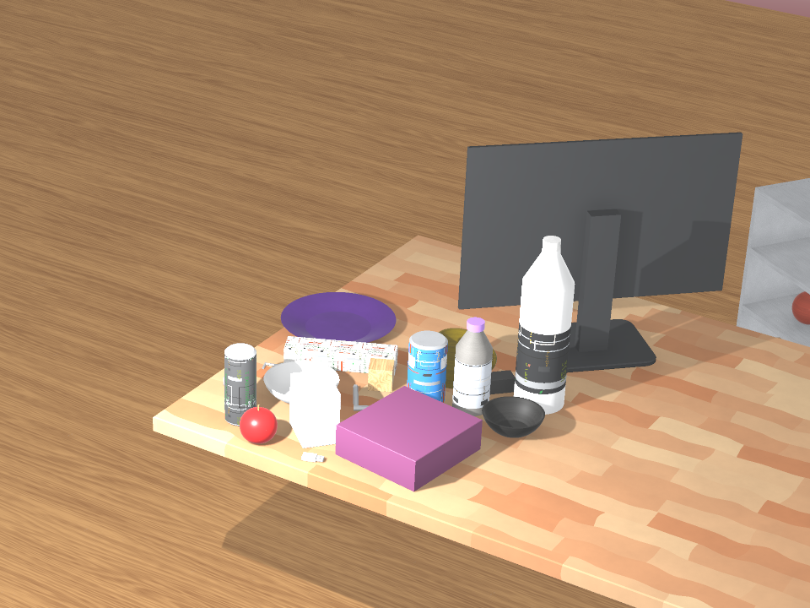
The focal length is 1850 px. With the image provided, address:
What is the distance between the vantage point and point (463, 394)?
123.58 inches

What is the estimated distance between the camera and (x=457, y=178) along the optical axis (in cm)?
573.2

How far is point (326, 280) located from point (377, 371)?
1.88 metres

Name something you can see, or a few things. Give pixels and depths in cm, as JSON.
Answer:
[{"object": "bottle", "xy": [545, 328], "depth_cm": 309.3}]

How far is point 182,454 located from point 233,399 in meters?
1.21

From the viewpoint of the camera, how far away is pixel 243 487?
13.543ft

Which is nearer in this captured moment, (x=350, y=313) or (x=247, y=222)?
(x=350, y=313)

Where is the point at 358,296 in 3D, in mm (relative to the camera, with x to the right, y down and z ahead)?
(-89, -14, 3493)

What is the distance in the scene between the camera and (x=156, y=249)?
519.7cm

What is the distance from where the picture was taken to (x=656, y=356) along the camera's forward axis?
131.99 inches

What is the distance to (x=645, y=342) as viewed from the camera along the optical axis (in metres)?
3.40

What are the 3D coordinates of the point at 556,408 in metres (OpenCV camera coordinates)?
(0.260, 0.179, 3.175)

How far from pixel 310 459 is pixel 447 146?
3071 mm

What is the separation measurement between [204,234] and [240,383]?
229.1 centimetres

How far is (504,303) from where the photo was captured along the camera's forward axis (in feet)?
10.83

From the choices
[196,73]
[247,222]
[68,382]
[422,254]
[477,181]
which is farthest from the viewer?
[196,73]

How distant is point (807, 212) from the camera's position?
386.0cm

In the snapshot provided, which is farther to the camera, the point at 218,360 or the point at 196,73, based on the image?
the point at 196,73
